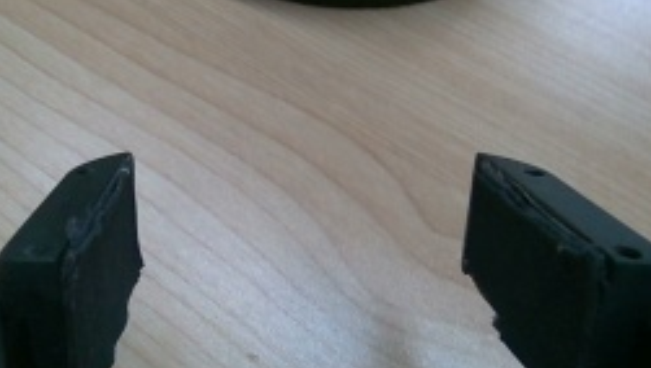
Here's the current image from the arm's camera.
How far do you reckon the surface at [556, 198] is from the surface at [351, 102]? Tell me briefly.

That's roughly 9.2cm.

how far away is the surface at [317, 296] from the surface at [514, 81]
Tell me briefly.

It's about 9.3cm.

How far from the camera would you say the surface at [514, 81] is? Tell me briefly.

About 18.0cm from the camera.

